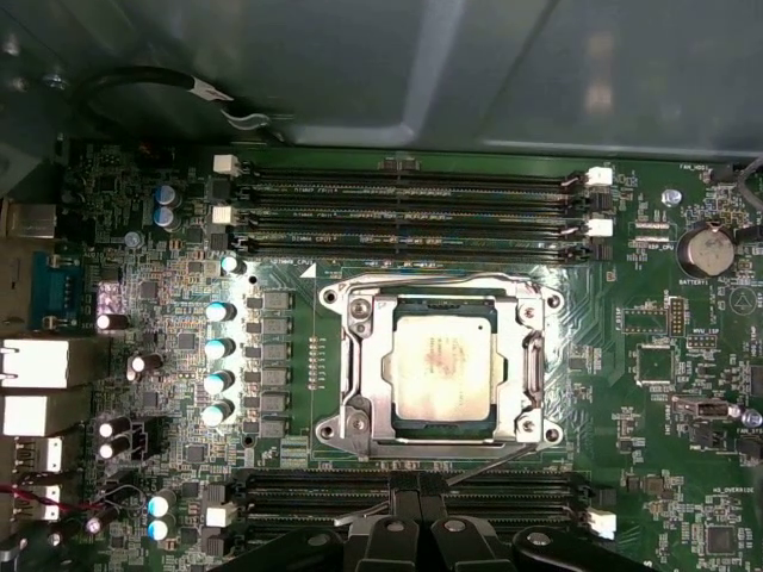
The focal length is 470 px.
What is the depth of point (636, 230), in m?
0.203
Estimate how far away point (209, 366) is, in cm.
19.4
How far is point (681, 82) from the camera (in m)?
0.143
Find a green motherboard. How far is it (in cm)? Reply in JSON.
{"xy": [652, 330], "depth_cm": 20.1}
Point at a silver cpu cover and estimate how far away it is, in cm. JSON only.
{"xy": [444, 350], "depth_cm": 18.9}
